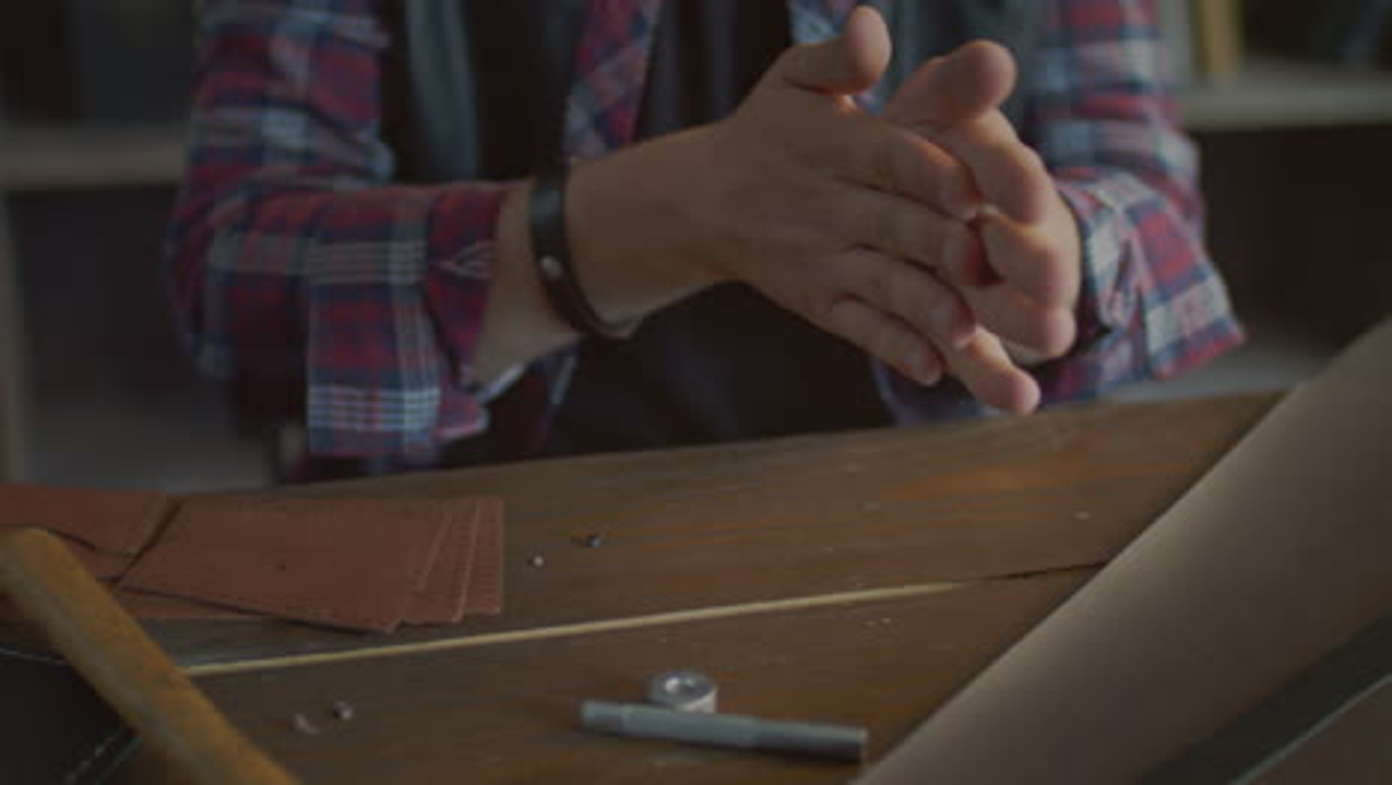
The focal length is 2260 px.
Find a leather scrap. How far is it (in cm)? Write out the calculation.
Pixel: (298, 557)
Endpoints: (126, 575), (435, 554)
Span in pixels = √((435 − 126)² + (575 − 554)²) = 310 px
Physical span ≈ 10.5 cm
Depth = focal length × physical span / span in pixels = 2260 × 10.5 / 310 = 76.5 cm
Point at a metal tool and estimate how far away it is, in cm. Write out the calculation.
Pixel: (727, 729)
Endpoints: (581, 715), (864, 744)
Span in pixels = √((864 − 581)² + (744 − 715)²) = 284 px
Physical span ≈ 8.4 cm
Depth = focal length × physical span / span in pixels = 2260 × 8.4 / 284 = 66.8 cm
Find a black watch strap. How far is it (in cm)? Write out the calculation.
Pixel: (560, 260)
Endpoints: (536, 176), (593, 337)
Span in pixels = √((593 − 536)² + (337 − 176)²) = 171 px
Physical span ≈ 7.2 cm
Depth = focal length × physical span / span in pixels = 2260 × 7.2 / 171 = 95.2 cm
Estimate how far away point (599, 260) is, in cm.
94.2
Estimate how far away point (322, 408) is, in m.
0.97
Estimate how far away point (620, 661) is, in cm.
70.9
